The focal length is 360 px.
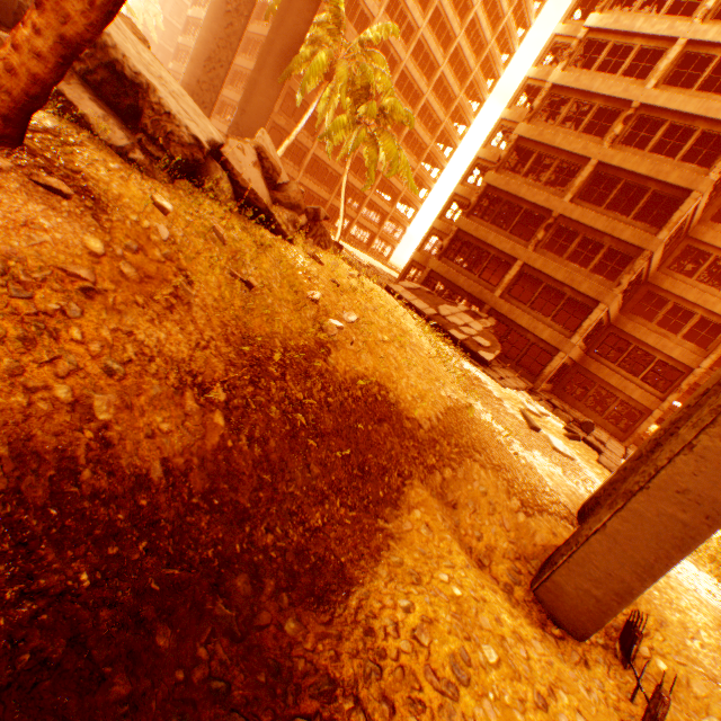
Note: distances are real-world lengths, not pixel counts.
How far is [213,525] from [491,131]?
32.7m

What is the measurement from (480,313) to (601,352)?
16690mm

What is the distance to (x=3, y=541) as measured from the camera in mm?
2572

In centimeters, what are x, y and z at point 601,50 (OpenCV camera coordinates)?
(1390, -1793, 2083)

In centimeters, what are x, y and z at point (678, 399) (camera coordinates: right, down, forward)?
(3424, 418, 3878)

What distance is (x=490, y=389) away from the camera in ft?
47.8

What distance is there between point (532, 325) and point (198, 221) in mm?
18778

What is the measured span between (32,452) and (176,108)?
213 inches

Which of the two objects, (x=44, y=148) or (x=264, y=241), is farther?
(x=264, y=241)

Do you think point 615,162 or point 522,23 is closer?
point 615,162

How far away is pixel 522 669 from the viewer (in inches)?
216

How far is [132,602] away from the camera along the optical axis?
3.12 metres

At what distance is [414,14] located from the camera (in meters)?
33.8

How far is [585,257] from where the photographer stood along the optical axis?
990 inches

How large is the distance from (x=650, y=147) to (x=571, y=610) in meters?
21.5

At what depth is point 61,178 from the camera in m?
4.17

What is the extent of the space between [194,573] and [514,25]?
59957 mm

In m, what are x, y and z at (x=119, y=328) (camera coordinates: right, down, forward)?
(-2.67, -0.36, 4.00)

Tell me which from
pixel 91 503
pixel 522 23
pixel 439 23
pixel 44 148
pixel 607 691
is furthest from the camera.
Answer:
pixel 522 23

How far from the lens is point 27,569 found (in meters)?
2.62

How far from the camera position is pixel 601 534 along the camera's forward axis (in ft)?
21.5

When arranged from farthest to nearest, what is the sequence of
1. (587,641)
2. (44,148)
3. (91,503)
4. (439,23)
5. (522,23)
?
(522,23) → (439,23) → (587,641) → (44,148) → (91,503)

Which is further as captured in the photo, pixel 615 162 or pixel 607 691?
pixel 615 162
